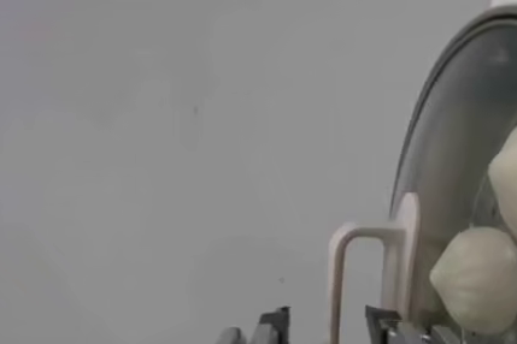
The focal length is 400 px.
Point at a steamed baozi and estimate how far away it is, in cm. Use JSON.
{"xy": [476, 277], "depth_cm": 28.0}
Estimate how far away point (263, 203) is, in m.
0.56
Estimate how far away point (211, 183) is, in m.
0.56
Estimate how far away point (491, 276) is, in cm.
27.6
